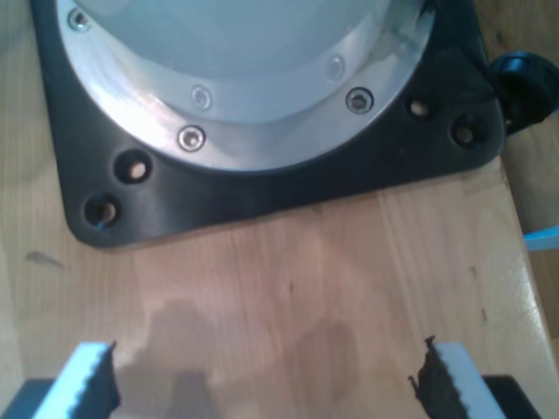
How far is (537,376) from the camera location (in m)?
0.166

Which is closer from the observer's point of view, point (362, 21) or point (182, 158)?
point (362, 21)

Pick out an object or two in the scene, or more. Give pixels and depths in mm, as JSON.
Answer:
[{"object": "pale wooden worktop", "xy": [298, 280], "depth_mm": 173}]

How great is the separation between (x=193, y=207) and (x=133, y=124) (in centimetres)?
3.1

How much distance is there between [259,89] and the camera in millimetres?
114

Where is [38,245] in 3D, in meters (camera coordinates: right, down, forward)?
(-0.080, 0.011, 0.178)

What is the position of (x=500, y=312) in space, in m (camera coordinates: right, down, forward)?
(0.069, 0.031, 0.168)

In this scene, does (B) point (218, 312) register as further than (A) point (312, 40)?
Yes

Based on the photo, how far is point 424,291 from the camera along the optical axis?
0.559 ft

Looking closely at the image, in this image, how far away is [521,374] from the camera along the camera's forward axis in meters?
0.166

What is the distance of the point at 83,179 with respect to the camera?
174 millimetres

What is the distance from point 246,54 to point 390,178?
8.4 cm

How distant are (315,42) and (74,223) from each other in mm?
110

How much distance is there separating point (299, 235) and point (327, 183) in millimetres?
20

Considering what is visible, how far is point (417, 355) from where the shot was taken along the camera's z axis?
168mm

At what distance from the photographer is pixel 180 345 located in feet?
0.565

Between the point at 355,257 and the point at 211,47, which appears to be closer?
the point at 211,47

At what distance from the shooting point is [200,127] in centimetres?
15.5
